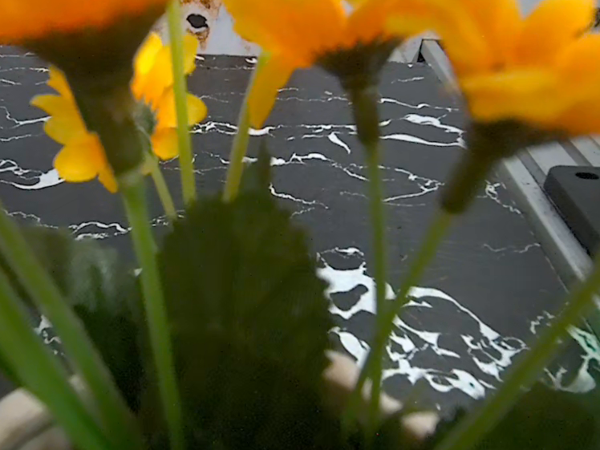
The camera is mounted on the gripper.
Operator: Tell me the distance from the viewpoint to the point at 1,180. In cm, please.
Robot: 25.5
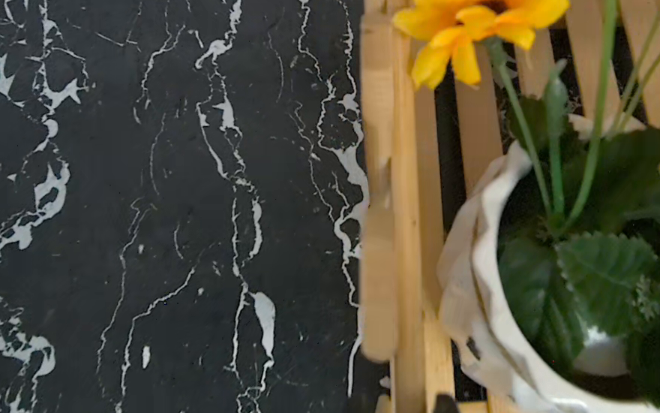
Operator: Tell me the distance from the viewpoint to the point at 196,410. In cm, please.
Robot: 24.1
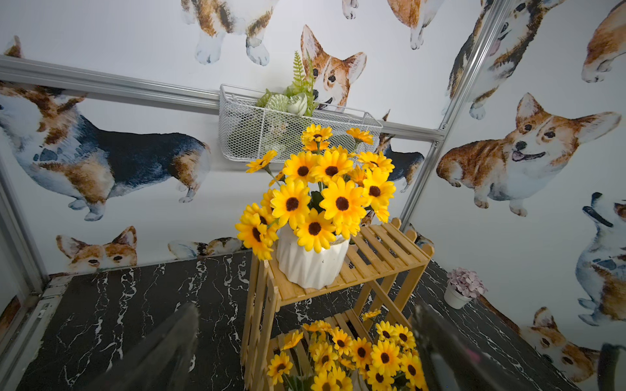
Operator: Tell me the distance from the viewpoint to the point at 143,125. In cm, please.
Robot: 45.7
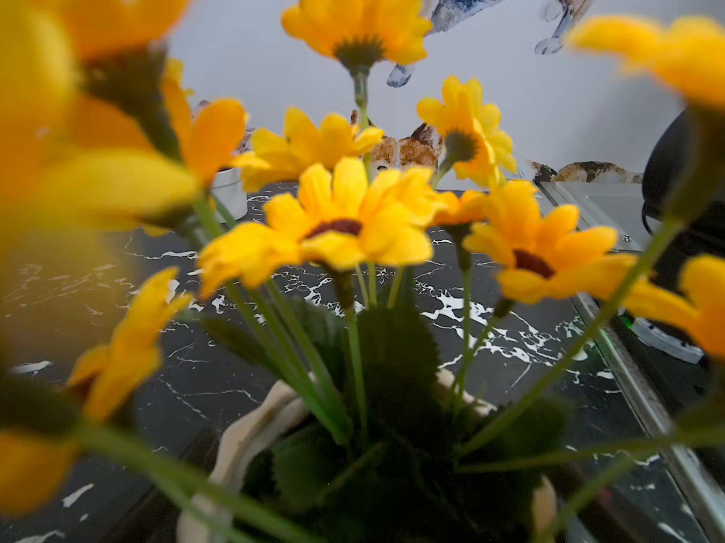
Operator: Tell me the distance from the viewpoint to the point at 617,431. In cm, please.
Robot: 16.2
